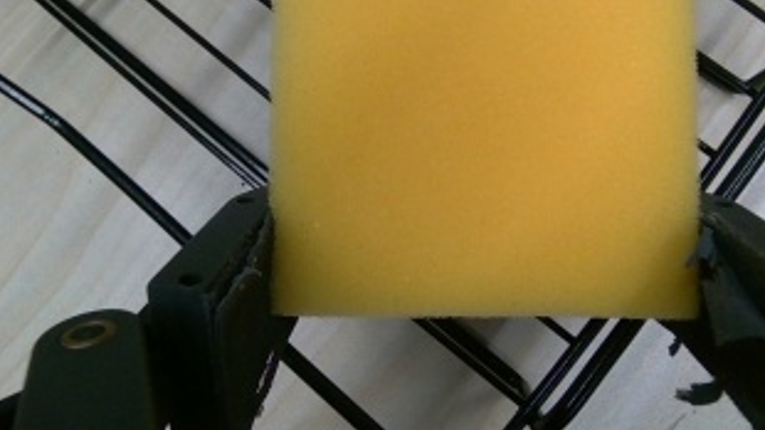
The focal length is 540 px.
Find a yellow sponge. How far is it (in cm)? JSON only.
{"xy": [484, 186], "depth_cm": 7.6}
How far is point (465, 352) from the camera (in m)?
0.150
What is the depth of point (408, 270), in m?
0.076
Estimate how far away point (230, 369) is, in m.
0.066
